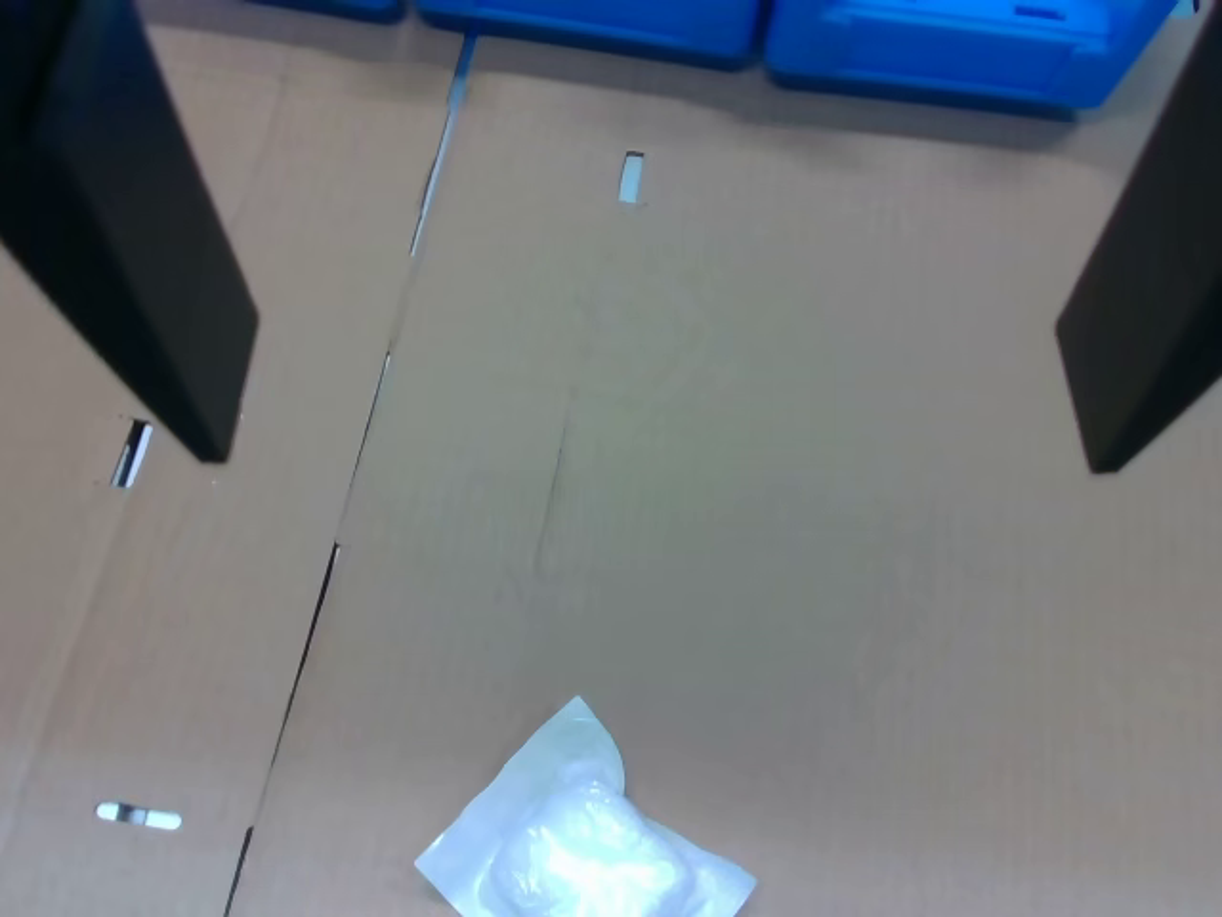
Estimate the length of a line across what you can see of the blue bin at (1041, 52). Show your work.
Actual size ≈ 15.0 cm
Opposite edges: (766, 54), (1138, 54)
Apparent size = 1138 − 766 = 372 px
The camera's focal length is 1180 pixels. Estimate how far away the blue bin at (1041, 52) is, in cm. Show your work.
Depth = focal length × actual size ÷ apparent size = 1180 × 15.0 ÷ 372 = 47.6 cm
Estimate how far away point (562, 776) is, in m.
0.37
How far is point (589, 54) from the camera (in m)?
0.54
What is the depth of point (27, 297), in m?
0.47
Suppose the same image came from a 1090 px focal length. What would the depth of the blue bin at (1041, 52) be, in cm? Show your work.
Depth = focal length × actual size ÷ apparent size = 1090 × 15.0 ÷ 372 = 44.0 cm
